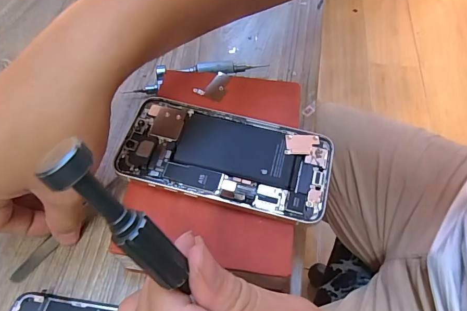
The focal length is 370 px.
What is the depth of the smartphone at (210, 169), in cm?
26.2
